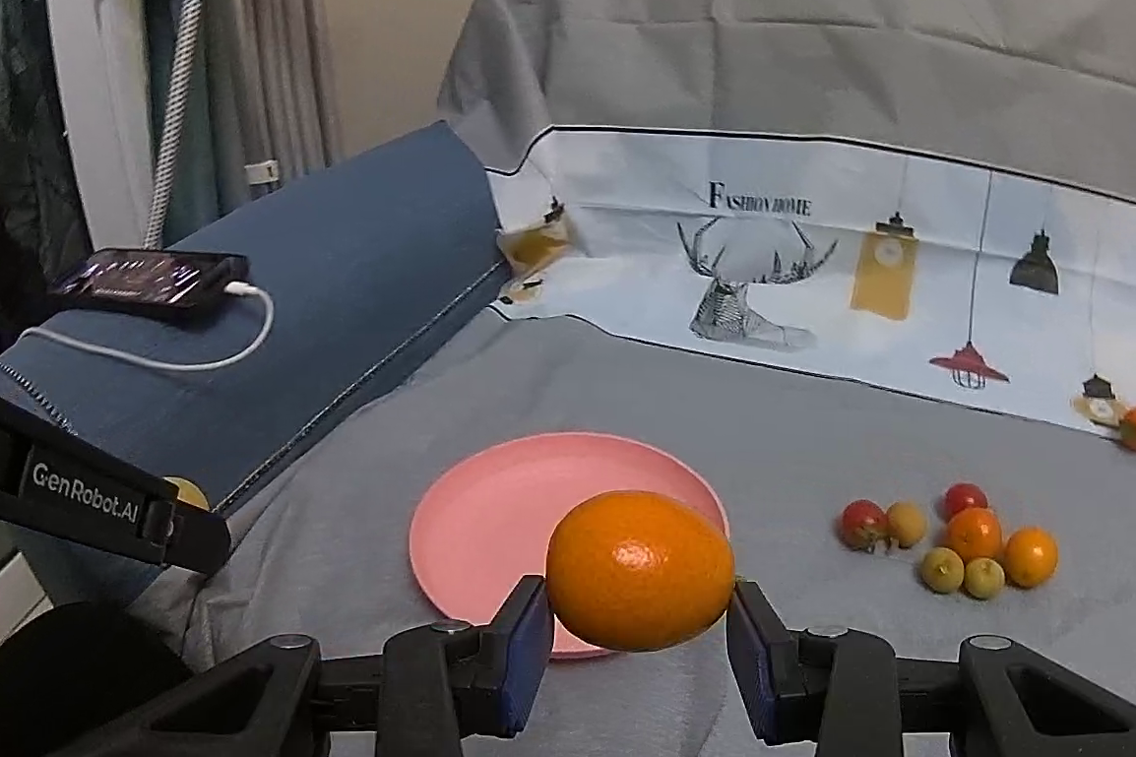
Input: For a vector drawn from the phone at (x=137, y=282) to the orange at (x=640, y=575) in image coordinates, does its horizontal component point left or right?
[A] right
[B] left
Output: [A] right
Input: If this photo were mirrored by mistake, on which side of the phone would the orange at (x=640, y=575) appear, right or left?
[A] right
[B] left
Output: [B] left
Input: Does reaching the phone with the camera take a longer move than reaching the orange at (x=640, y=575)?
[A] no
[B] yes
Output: [B] yes
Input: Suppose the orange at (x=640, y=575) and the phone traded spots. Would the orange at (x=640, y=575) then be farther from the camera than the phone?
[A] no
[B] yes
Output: [B] yes
